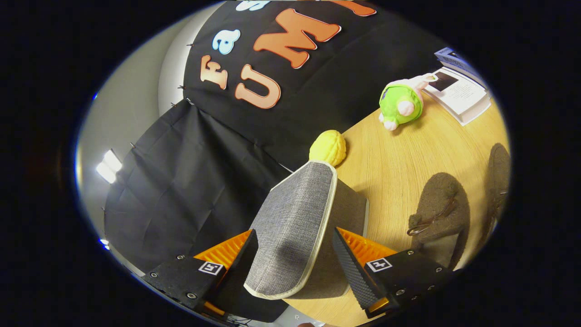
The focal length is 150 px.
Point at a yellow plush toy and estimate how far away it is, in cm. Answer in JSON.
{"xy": [327, 151], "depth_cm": 50.2}
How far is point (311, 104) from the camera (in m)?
0.72
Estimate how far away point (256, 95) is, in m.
0.78
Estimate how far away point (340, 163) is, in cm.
54.3
